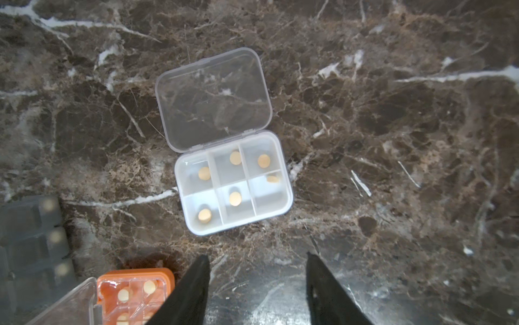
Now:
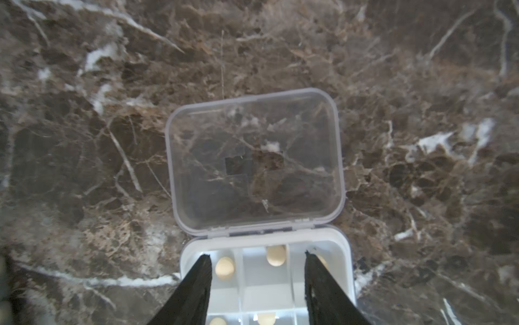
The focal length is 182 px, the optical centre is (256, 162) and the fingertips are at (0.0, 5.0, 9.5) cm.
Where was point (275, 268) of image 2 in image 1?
[236, 166]
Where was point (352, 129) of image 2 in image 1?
[275, 71]
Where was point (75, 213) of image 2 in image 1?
[101, 160]
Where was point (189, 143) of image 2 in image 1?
[172, 99]
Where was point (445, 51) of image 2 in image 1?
[326, 13]
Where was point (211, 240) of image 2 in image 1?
[192, 153]
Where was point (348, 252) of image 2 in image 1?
[278, 144]
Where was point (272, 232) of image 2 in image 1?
[230, 141]
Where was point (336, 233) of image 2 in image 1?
[270, 134]
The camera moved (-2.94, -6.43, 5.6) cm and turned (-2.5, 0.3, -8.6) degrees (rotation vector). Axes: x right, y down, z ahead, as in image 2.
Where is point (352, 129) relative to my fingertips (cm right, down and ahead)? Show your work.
In image 1: (275, 71)
Lens distortion: small, but non-square pixels can throw off triangulation
Depth ≈ 11.1 cm
Right of the camera = (x − centre x) × depth ÷ focal length = (352 − 256) × 11.1 ÷ 182 = 5.9 cm
Down from the camera = (y − centre y) × depth ÷ focal length = (129 − 162) × 11.1 ÷ 182 = -2.0 cm
Offset = (right, down, depth) − fingertips = (5.9, -2.0, 11.1) − (0.0, 5.0, 9.5) = (5.9, -7.0, 1.6) cm
Is that point where the fingertips would close? no
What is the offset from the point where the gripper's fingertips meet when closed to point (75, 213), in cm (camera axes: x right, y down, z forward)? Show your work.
In image 1: (101, 160)
Lens distortion: small
With the camera's turn undone = (101, 160) rotated by (2.5, -0.3, 8.6) degrees = (101, 129)
Shift in y = 129 − 213 = -84 px
Pixels from centre = 129 − 162 = -33 px
Depth = (focal length × move down − pixels from centre × move ahead) ÷ shift = (182 × (-6.43) − (-33) × 5.6) ÷ (-84) = (-1170.26 − (-184.8)) ÷ (-84) = -985.46 ÷ (-84) = 11.7 cm
Right of the camera ≈ -11.7 cm
Down from the camera ≈ 3.1 cm
Offset = (right, down, depth) − fingertips = (-11.7, 3.1, 11.7) − (0.0, 5.0, 9.5) = (-11.7, -1.9, 2.2) cm
Is that point where the fingertips would close? no
